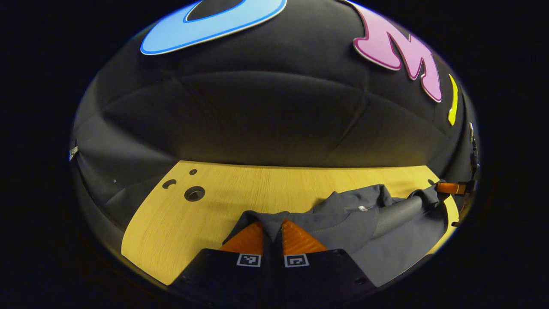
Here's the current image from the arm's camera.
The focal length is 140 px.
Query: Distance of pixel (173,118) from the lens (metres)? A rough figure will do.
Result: 0.21 metres from the camera.
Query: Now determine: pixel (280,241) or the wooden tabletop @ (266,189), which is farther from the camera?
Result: The farther one is the wooden tabletop @ (266,189).
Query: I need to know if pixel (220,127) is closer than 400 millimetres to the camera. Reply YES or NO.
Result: YES.
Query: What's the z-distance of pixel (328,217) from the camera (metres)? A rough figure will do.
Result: Around 0.20 metres.
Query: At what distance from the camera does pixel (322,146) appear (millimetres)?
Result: Its depth is about 285 millimetres.
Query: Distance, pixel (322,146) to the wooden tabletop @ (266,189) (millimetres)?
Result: Just about 165 millimetres.
